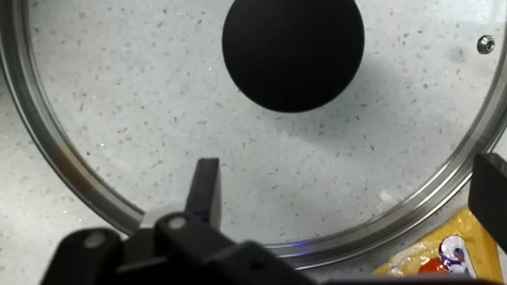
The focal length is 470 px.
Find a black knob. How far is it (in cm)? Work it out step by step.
Pixel: (292, 41)
Edge pixels: (221, 40), (364, 40)
Size in pixels = 364 - 221 = 143 px
Actual size ~ 5.6 cm
Depth = focal length * actual size / size in pixels = 470 * 5.6 / 143 = 18.4 cm
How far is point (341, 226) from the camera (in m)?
0.287
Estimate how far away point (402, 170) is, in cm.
28.2
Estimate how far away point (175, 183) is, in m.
0.272
